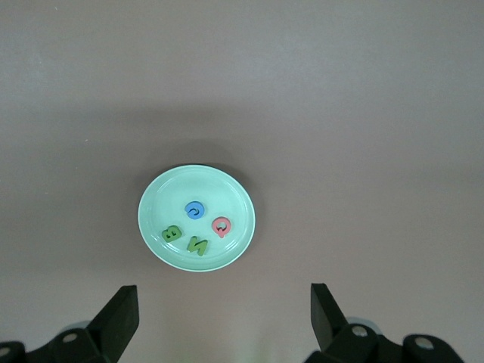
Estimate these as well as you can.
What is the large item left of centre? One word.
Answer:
Plate
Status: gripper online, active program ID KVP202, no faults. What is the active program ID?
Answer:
The active program ID is KVP202.
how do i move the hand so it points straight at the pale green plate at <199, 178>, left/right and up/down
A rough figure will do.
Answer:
left 6 centimetres, then up 3 centimetres
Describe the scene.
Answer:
A pale green round plate sits on a plain grey surface, holding four small pieces: one blue, one pinkish red and two green. Two black gripper fingers reach in from the bottom corners of the picture.
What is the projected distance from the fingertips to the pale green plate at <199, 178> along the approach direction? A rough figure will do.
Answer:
about 34 centimetres
